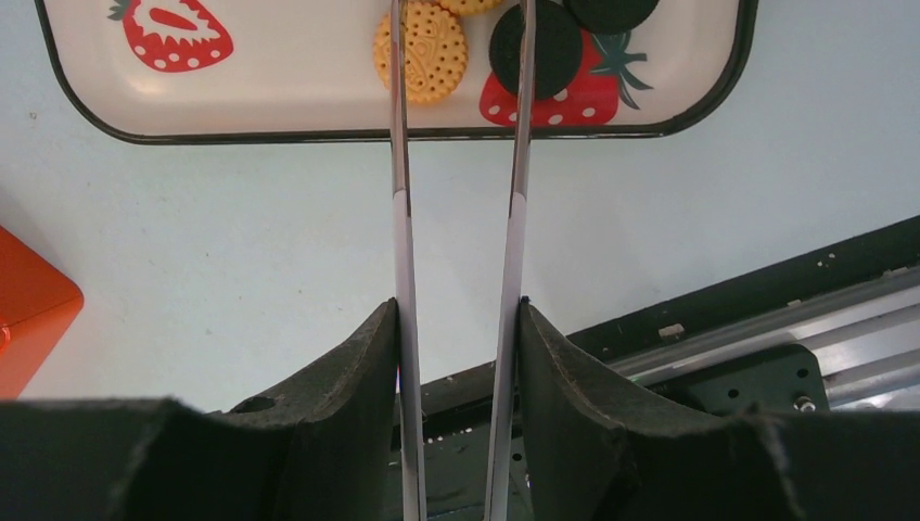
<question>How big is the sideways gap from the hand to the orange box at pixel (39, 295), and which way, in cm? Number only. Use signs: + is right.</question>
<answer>-26.1</answer>
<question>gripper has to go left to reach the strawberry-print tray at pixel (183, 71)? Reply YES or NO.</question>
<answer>YES</answer>
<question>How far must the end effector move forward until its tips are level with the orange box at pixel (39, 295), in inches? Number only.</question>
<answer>3.3</answer>
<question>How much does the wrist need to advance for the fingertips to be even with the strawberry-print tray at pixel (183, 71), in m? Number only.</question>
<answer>0.161</answer>
